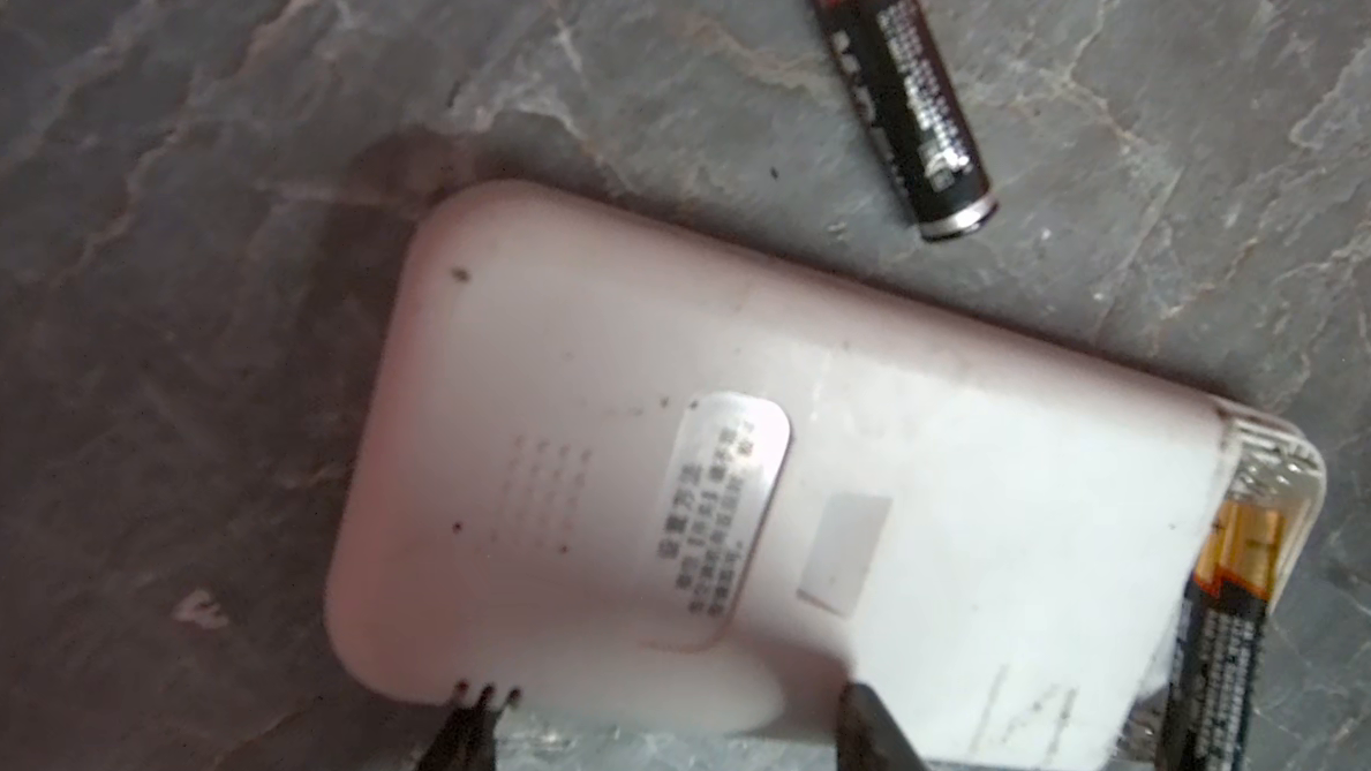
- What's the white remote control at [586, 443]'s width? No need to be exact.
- 5 cm
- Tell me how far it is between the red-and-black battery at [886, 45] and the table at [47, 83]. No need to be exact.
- 9 cm
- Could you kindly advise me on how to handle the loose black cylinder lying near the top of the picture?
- Please grip it gently around its sides, and avoid puncturing it or bridging its two ends with metal.
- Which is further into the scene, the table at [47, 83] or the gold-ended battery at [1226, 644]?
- The gold-ended battery
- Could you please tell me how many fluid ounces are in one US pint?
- 16 US fluid ounces
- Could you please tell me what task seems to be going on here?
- Batteries seem to be getting put into or taken out of a white handheld device.
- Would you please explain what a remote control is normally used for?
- It is normally used to operate an appliance, such as an air conditioner or television, from a distance.
